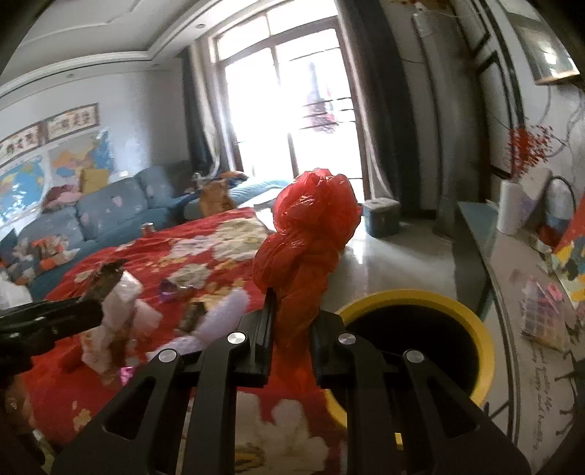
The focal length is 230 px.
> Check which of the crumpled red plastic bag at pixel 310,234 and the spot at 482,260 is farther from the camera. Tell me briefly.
The spot at 482,260 is further away.
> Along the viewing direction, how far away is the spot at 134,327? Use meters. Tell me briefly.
0.24 metres from the camera.
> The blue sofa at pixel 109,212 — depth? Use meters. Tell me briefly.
Roughly 1.98 metres from the viewpoint.
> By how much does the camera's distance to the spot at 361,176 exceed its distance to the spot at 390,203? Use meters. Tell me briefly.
Close to 0.55 metres.
